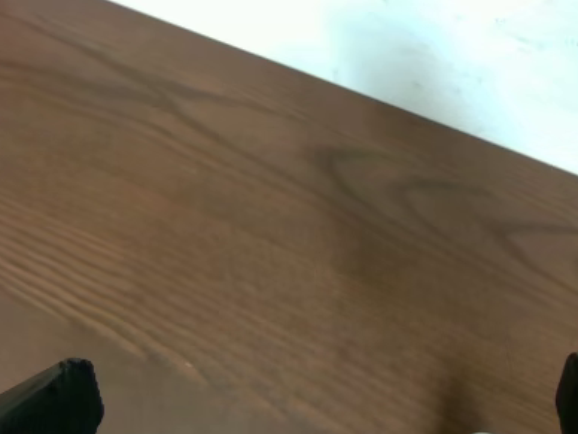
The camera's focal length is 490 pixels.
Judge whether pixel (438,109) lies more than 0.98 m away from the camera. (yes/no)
no

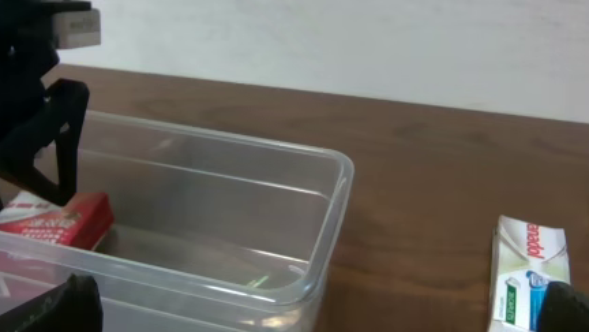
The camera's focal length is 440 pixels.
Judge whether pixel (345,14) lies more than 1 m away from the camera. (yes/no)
no

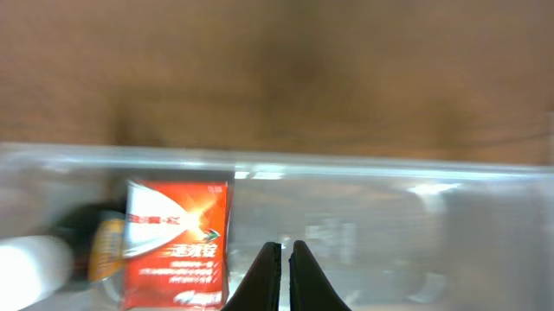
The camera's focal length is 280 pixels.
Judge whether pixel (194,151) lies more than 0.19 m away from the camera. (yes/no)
yes

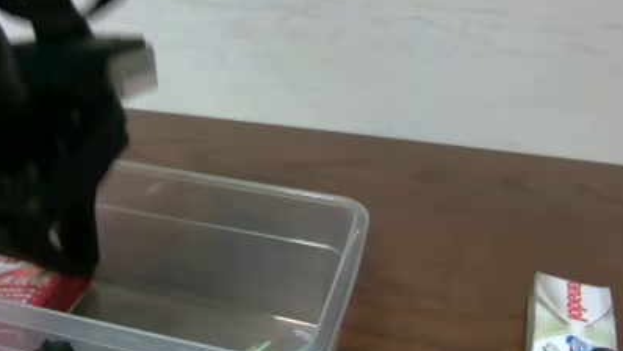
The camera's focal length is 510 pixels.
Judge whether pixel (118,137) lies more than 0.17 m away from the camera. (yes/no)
yes

